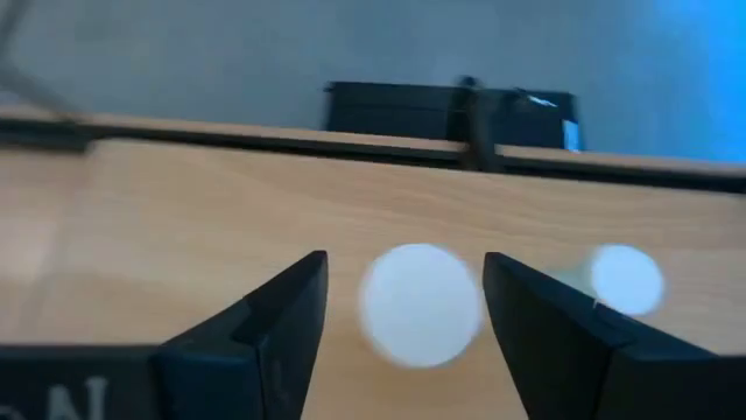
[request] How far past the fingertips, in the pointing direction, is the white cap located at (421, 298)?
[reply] 2.2 cm
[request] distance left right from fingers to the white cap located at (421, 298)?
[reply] 0.7 cm to the right
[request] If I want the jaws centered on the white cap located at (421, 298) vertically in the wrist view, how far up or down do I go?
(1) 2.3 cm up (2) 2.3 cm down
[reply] (2)
